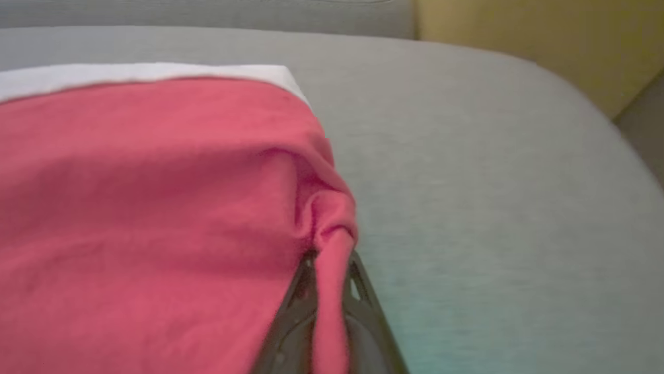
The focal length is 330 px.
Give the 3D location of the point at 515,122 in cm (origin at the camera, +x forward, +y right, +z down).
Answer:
(25.9, 14.0, -4.9)

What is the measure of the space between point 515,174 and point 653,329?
11.2cm

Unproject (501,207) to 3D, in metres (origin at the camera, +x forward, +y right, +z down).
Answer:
(0.194, 0.100, 0.012)

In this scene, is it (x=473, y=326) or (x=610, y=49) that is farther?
(x=610, y=49)

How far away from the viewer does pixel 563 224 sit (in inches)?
7.70

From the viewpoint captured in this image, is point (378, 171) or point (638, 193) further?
point (638, 193)

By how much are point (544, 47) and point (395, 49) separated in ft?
0.659

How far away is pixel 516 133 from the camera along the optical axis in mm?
250

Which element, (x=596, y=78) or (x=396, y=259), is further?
(x=596, y=78)

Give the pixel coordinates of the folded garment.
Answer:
(101,246)

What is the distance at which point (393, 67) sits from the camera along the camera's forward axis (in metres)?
0.278

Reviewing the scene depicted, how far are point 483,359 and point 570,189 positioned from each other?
0.148 metres

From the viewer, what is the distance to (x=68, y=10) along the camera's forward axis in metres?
0.365

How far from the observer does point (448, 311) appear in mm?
144

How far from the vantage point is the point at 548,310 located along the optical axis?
0.506ft

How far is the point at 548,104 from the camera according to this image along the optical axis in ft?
0.956

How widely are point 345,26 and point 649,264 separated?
1.222 feet

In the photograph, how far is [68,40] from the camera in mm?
246
